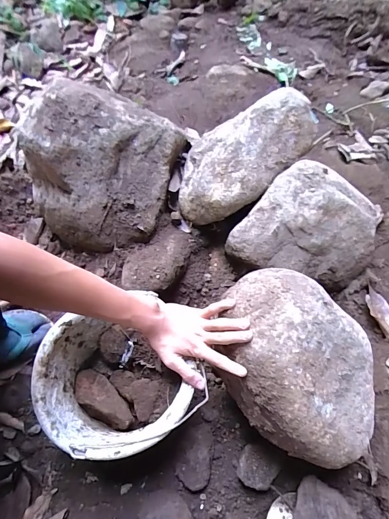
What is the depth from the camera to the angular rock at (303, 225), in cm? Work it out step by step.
Edge pixels: (333, 169), (253, 267)
True size parallel to the image plane ≈ 23.3 cm
Size in pixels = √((333 − 253)² + (267 − 169)²) = 127 px
Focal length ≈ 320 px
Distance from the camera = focal length × true size / size in pixels = 320 × 23.3 / 127 = 58.7 cm
